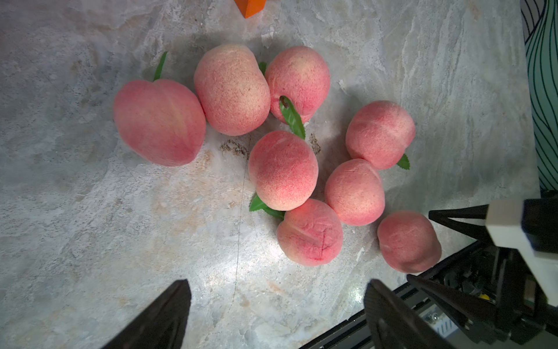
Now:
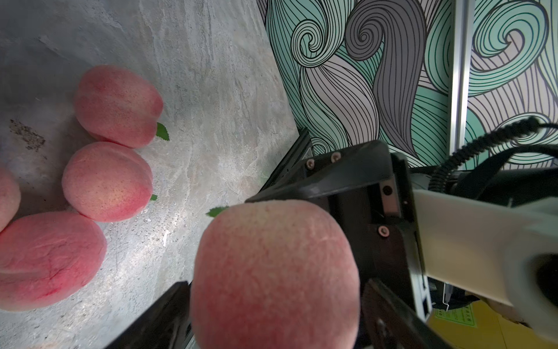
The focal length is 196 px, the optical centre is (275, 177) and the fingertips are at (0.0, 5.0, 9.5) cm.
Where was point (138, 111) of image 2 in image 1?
[399, 140]
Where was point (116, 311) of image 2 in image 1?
[313, 293]
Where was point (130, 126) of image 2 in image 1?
[388, 151]
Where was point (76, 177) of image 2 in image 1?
[345, 182]
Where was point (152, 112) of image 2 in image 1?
[407, 142]
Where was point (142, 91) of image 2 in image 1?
[407, 123]
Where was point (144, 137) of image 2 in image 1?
[391, 162]
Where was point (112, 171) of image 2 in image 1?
[370, 185]
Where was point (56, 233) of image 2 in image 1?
[328, 218]
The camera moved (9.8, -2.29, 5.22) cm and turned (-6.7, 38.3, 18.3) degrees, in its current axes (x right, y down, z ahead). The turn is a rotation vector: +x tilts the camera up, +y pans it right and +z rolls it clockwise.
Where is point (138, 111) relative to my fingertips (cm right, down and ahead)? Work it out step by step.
Match in image 1: (399, 140)
Lens distortion: small
With the camera's turn undone = (399, 140) rotated by (6.7, -38.3, -18.3) degrees = (239, 108)
Shift in x = 239 - 138 = 101 px
Pixels from centre = 239 - 275 = -36 px
Depth = (focal length * move right - pixels from centre * move ahead) / shift = (196 * 9.8 - (-36) * 5.22) / 101 = (1920.8 - (-187.92)) / 101 = 2108.72 / 101 = 20.9 cm
Right of the camera ≈ -14.6 cm
Down from the camera ≈ -6.6 cm
Offset = (right, down, depth) - fingertips = (-14.6, -6.6, 20.9) - (0.0, 5.0, 9.5) = (-14.6, -11.6, 11.4) cm
Between the fingers? no
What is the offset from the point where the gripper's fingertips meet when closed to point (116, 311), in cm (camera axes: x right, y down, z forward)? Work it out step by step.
Match in image 1: (313, 293)
Lens distortion: small
With the camera's turn undone = (313, 293) rotated by (6.7, -38.3, -18.3) degrees = (211, 272)
Shift in x = 211 - 116 = 95 px
Pixels from centre = 211 - 275 = -64 px
Depth = (focal length * move right - pixels from centre * move ahead) / shift = (196 * 9.8 - (-64) * 5.22) / 95 = (1920.8 - (-334.08)) / 95 = 2254.88 / 95 = 23.7 cm
Right of the camera ≈ -19.3 cm
Down from the camera ≈ 15.1 cm
Offset = (right, down, depth) - fingertips = (-19.3, 15.1, 23.7) - (0.0, 5.0, 9.5) = (-19.3, 10.1, 14.2) cm
Between the fingers? no
